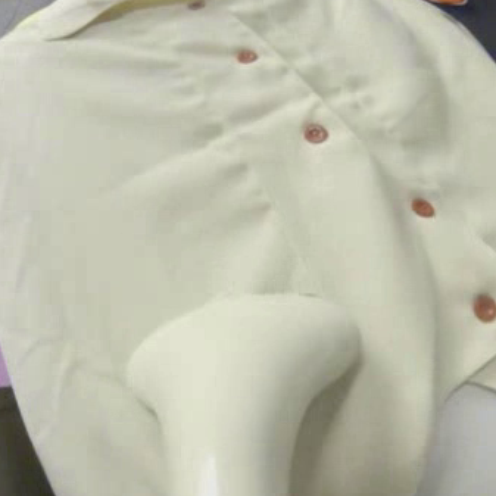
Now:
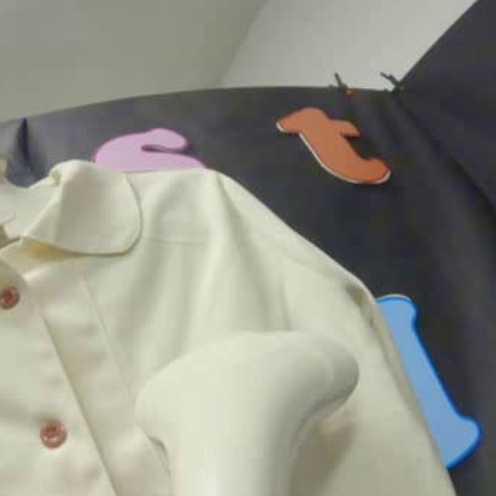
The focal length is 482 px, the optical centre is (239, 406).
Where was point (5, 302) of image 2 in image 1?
[194, 7]
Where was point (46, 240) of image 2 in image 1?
out of view
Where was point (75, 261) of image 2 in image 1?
out of view
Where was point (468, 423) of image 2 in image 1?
out of view
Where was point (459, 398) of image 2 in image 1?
out of view
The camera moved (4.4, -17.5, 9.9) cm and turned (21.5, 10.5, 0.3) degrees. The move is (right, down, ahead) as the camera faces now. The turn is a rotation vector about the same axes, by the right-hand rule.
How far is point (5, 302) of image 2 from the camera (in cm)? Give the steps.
In image 1: (194, 7)
Lens distortion: too large to triangulate
Depth by eye ≈ 25.4 cm
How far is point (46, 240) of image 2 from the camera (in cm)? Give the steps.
In image 1: out of view, so can't triangulate
Depth by eye ≈ 27.0 cm
